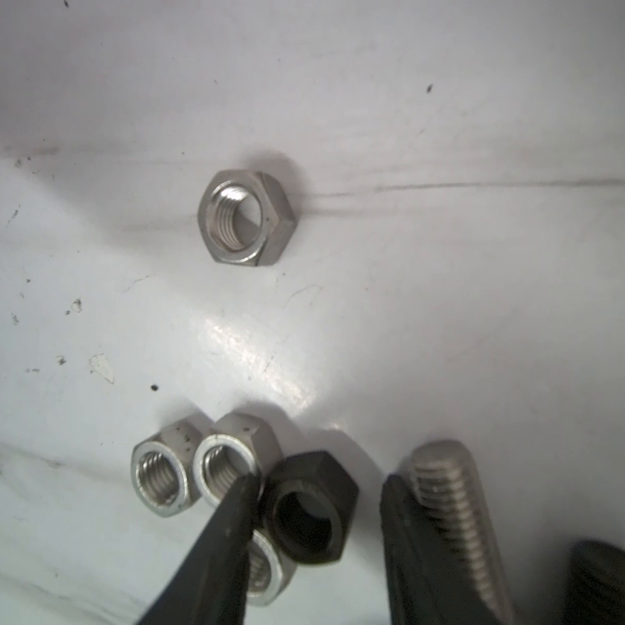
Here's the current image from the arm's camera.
Q: Want the silver screw @ (441, 470) farther from the image centre? Push it from which side, right or left?
A: left
Q: Would shifting the silver nut @ (261, 244) a little to the left in the picture bring it closer to the silver screw @ (441, 470) there?
A: no
Q: If you spun the picture half a turn, which of the silver nut @ (261, 244) or the matching nut @ (240, 448) would sit lower in the frame?
A: the silver nut
